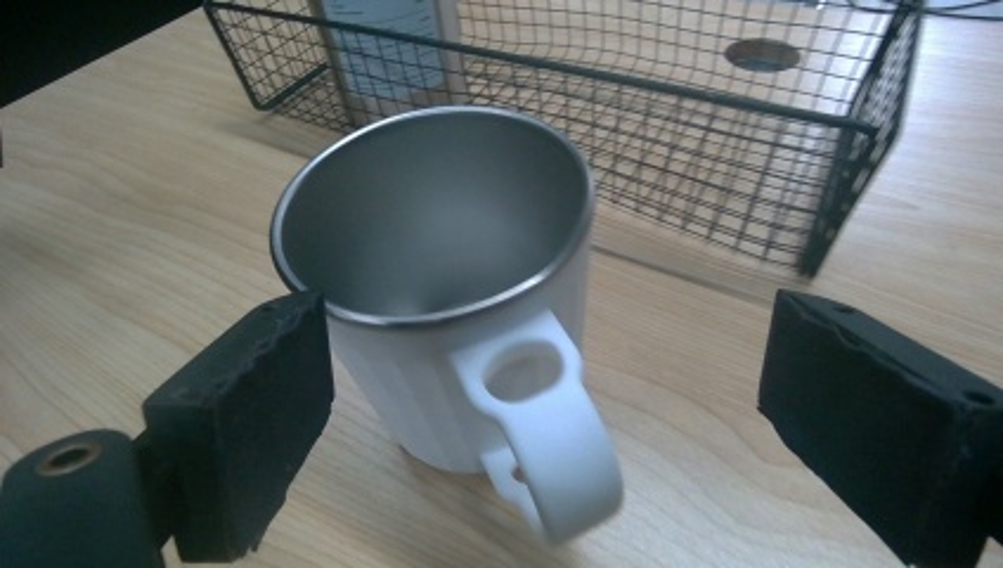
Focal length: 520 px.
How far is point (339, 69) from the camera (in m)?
0.308
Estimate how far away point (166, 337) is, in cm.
25.0
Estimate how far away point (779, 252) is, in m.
0.243
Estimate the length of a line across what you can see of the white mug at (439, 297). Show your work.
Actual size ≈ 12.1 cm
Edge pixels: (420, 111), (457, 471)
Size in the image = √((457 - 420)² + (471 - 111)²) = 362 px
